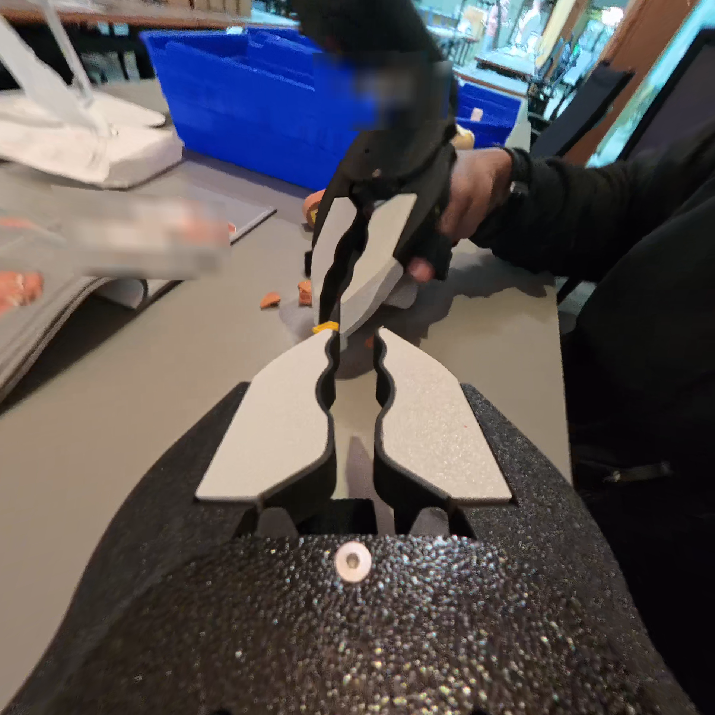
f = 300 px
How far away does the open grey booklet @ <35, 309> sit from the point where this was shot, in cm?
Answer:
The open grey booklet @ <35, 309> is at a depth of 16.6 centimeters.
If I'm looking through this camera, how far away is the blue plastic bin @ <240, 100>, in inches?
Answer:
The blue plastic bin @ <240, 100> appears at a camera distance of 13.1 inches.
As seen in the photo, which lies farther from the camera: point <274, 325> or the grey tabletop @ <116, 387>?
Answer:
Measured from the camera, the farther of point <274, 325> and the grey tabletop @ <116, 387> is point <274, 325>.
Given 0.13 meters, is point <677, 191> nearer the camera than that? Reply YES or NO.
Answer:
NO.
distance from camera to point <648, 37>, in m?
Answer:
Point <648, 37> lies at roughly 1.089 meters from the camera.
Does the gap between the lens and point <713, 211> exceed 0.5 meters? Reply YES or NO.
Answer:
NO.
